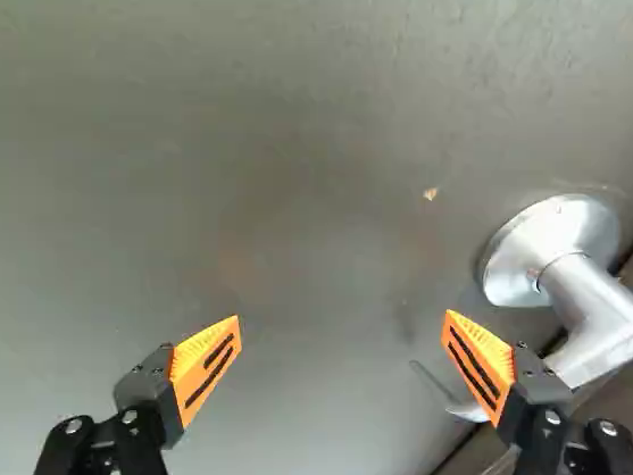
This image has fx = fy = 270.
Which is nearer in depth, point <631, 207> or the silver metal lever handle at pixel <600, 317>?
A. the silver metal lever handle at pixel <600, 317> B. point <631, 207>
A
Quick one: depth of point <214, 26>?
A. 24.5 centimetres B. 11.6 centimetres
B
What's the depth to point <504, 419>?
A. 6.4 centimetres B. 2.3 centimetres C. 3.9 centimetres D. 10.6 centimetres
D
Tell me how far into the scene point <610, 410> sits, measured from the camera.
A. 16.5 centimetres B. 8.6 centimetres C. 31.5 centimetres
A
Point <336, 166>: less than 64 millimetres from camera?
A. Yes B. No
B
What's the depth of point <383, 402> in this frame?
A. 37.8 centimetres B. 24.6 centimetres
B
